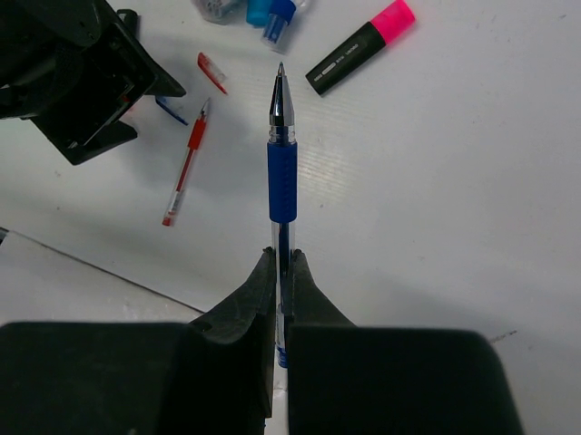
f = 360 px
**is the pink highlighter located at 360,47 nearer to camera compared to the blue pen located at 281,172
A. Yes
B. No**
B

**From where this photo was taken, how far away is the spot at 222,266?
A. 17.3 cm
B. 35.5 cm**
B

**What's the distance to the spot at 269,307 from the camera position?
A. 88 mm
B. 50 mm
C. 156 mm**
A

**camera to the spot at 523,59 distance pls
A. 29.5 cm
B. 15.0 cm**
A

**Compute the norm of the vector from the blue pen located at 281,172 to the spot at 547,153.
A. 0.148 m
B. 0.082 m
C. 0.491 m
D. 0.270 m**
D

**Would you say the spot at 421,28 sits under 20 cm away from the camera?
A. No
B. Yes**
A

